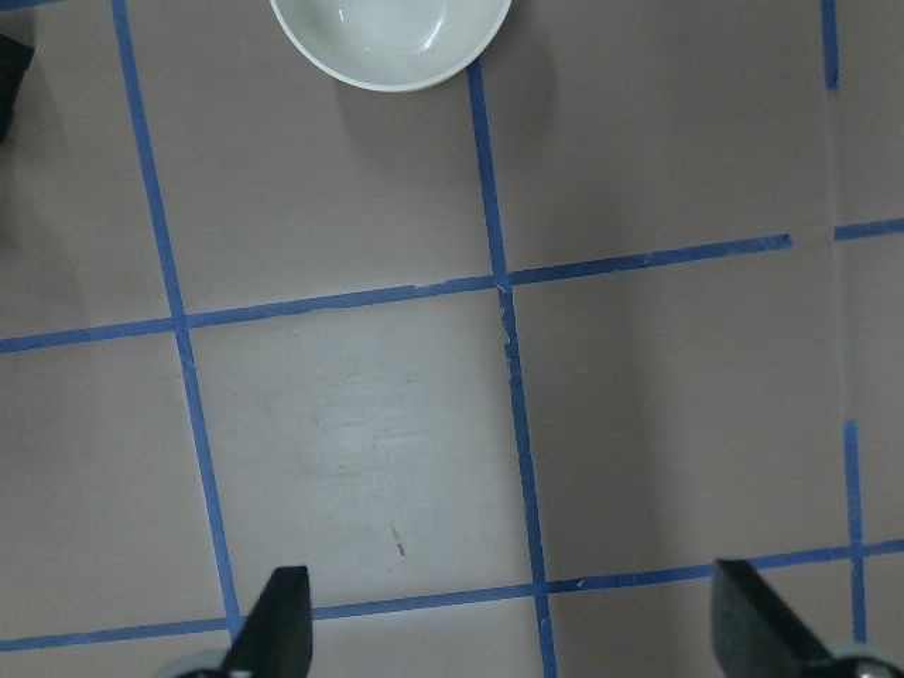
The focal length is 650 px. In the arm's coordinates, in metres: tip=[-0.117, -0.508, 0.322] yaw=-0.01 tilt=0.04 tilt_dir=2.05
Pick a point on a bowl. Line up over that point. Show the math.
Bowl: at (384, 45)
Where the gripper would land: (484, 385)
Error right in the image ≈ -0.065 m
Error up in the image ≈ 0.237 m
Image right, in the arm's axes = (cos(yaw), sin(yaw)) = (cos(-0.01), sin(-0.01)) = (1.000, -0.010)
Image up, in the arm's axes = (-sin(yaw), cos(yaw)) = (0.010, 1.000)
Move = error right * image right + error up * image up = -0.065 * (1.000, -0.010) + 0.237 * (0.010, 1.000) = (-0.063, 0.238) m
Target = tip + move = (-0.117, -0.508) + (-0.063, 0.238) = (-0.180, -0.270) m
Length of the move = sqrt((-0.063)^2 + 0.238^2) = 0.246 m
Lined up to begin with (within 0.02 m)? 0.246 >= 0.02, so no
